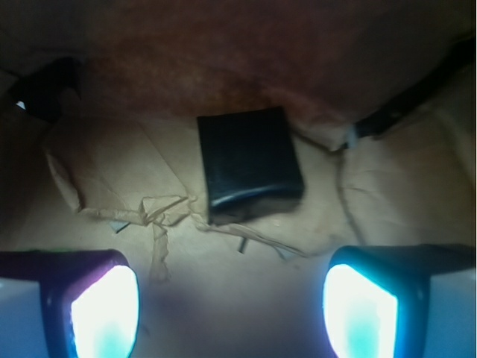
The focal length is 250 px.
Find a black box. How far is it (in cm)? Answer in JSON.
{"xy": [254, 179], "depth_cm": 10.0}
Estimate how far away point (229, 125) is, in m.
0.110
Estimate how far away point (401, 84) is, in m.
0.081
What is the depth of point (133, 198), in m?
0.118
